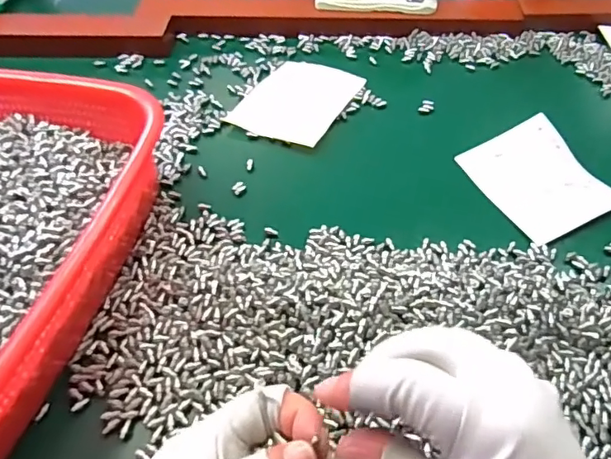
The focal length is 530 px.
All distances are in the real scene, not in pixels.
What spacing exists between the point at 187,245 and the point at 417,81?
271mm

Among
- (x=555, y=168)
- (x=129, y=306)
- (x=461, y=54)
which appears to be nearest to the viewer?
(x=129, y=306)

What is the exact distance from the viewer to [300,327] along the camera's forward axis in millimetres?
335

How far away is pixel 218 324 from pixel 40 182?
16.1cm

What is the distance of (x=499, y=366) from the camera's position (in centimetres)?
21.9

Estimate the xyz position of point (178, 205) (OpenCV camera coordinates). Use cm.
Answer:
(-9.4, -1.9, 42.8)

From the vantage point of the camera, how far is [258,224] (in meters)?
0.409

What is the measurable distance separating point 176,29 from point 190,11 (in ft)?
0.077

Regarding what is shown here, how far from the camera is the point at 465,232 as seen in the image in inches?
15.19

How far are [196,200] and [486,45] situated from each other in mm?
335

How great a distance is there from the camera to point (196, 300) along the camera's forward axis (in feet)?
1.192

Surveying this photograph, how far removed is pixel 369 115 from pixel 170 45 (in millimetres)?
232

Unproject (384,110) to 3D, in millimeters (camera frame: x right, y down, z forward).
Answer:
(74, -110, 483)

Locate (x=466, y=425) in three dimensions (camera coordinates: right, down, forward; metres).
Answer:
(0.060, 0.073, 0.194)

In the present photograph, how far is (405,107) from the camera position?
0.483m

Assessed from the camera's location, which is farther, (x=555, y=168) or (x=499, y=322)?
(x=555, y=168)

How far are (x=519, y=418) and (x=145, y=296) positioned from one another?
25.9 centimetres

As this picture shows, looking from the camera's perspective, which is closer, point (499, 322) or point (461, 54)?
point (499, 322)

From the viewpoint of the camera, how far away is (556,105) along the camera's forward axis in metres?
0.467

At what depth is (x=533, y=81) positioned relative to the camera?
0.494m

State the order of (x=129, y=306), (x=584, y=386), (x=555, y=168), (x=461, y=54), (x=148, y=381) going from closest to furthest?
(x=584, y=386) < (x=148, y=381) < (x=129, y=306) < (x=555, y=168) < (x=461, y=54)

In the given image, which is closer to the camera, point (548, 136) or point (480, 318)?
point (480, 318)

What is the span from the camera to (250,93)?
1.675 feet
